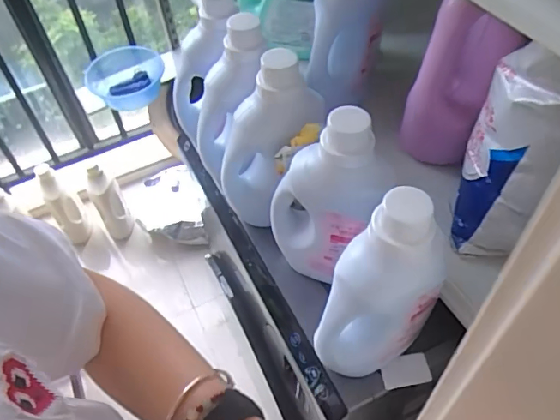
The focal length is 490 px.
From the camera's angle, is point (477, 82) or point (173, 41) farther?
point (173, 41)

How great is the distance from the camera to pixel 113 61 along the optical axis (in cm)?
161.6

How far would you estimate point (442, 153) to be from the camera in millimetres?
725

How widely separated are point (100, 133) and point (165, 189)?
58.5 cm

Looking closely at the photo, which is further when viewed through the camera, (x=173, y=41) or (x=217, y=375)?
(x=173, y=41)

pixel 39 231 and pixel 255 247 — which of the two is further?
pixel 255 247

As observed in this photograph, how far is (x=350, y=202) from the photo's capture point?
0.568 metres

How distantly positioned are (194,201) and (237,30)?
126.0 cm

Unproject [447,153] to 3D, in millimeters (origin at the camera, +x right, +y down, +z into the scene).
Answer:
(246, -84, 721)

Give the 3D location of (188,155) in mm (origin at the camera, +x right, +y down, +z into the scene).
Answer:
(-172, -102, 922)

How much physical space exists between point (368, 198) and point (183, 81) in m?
0.436

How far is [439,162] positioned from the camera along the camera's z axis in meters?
0.733

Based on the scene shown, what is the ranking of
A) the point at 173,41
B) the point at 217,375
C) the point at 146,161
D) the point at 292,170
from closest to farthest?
the point at 217,375 < the point at 292,170 < the point at 173,41 < the point at 146,161

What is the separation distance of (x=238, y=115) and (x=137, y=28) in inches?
83.54

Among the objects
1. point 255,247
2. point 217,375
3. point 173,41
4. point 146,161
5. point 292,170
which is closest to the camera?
point 217,375

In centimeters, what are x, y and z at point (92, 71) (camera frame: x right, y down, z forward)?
(-62.7, -46.2, 163.8)

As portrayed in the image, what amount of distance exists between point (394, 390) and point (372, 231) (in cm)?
24.3

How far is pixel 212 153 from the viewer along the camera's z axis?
2.709 feet

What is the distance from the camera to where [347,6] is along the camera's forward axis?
692 millimetres

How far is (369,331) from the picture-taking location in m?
0.533

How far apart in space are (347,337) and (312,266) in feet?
0.558

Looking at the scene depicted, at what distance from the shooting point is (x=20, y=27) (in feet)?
5.389

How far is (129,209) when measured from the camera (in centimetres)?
186.2
